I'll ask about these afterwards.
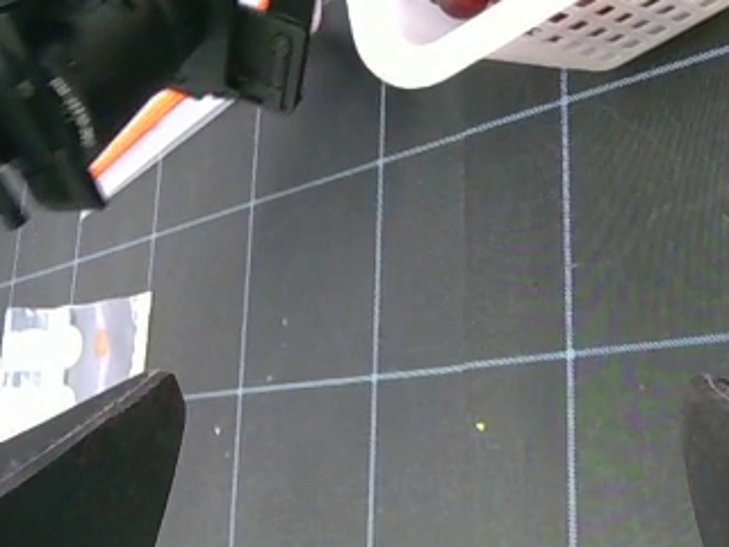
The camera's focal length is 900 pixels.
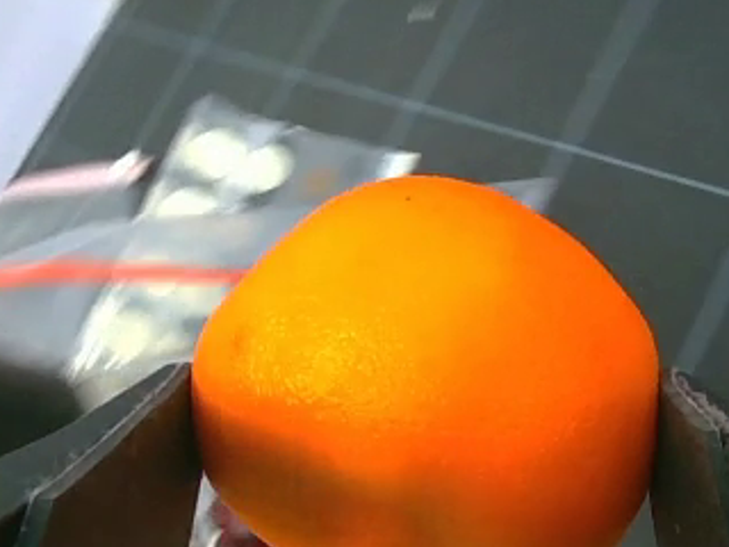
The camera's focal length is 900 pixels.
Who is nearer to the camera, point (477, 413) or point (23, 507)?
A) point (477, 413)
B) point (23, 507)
B)
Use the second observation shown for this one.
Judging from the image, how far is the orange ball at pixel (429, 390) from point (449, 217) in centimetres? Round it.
3 cm
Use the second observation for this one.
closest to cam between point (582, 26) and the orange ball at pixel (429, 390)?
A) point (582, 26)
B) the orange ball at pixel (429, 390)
B)
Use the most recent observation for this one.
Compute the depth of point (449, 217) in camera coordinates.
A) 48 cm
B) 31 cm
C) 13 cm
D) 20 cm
C)
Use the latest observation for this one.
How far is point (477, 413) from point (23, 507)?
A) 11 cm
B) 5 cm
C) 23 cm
B)
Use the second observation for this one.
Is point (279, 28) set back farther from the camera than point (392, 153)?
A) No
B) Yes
B)
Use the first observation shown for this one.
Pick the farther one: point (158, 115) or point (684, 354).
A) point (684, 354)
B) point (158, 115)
B)
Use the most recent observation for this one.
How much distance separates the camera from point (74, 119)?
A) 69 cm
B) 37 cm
A)
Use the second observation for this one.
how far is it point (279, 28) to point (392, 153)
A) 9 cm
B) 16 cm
B)
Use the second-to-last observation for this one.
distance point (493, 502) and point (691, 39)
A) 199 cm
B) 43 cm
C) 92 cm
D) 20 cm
D)
